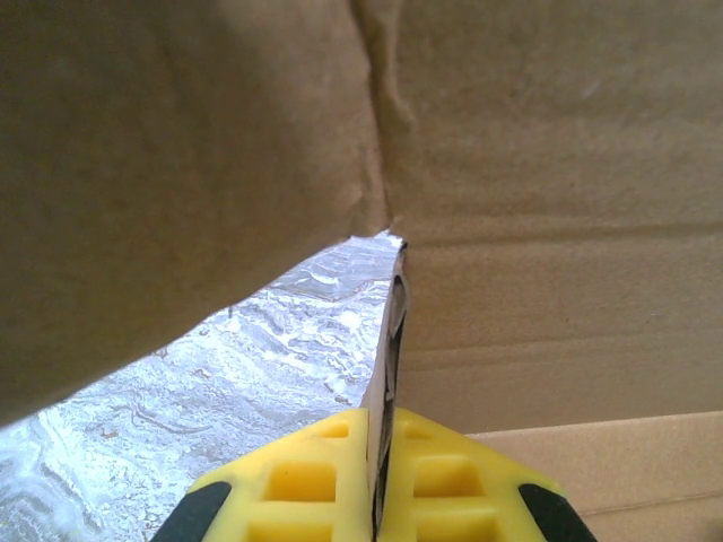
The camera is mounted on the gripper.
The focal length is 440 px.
From where this photo was taken, how far away is the spot at pixel [306, 358]?
A: 63.0 cm B: 15.4 cm C: 31.2 cm
-> C: 31.2 cm
Give the depth of the spot at pixel [227, 497] relative to the camera.
A: 8.7 cm B: 5.9 cm C: 12.8 cm D: 4.0 cm
-> B: 5.9 cm
Let me know the depth of the spot at pixel [433, 480].
A: 7.0 cm B: 4.4 cm
-> A: 7.0 cm
Would you say the spot at pixel [146, 509] is behind the spot at pixel [223, 360], depth-wise, from the camera's view?
A: Yes B: No
-> B: No
How far is the spot at pixel [211, 479] from where the picture was taken?
A: 13.0 cm B: 6.4 cm
-> B: 6.4 cm
